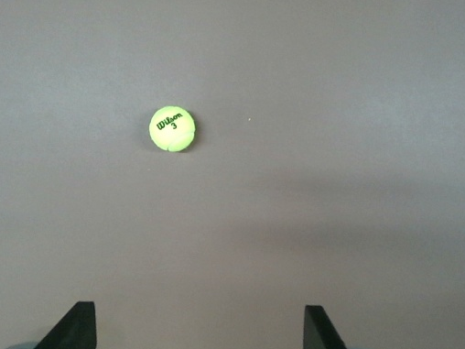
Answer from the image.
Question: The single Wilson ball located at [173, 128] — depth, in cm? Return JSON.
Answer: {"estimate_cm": 51.6}

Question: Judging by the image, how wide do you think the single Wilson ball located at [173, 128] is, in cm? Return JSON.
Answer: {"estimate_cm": 6.9}

